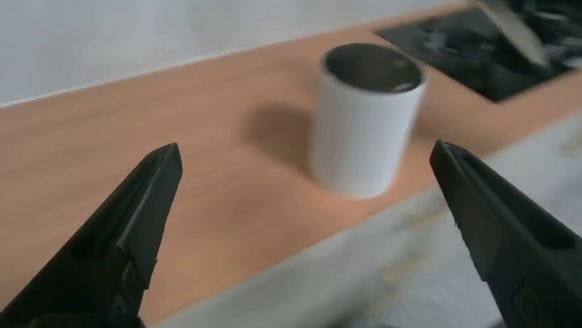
The holder at <361, 133> lies at roughly 48.2 cm from the camera.
Between pixel <10, 90> and pixel <379, 107>, the one lying at greater depth is pixel <10, 90>.
Comparing pixel <179, 321> and pixel <217, 145>, the more distant object is pixel <217, 145>.
